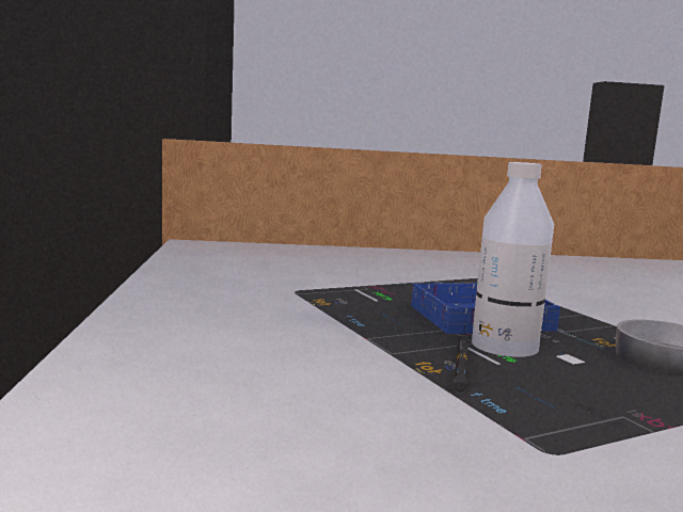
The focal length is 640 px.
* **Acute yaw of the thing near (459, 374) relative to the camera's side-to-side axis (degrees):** 78
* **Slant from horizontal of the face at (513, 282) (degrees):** 90
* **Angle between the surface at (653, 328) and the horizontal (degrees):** 87
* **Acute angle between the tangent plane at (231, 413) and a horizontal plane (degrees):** 0
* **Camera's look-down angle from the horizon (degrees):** 11
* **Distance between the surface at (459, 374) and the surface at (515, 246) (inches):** 5
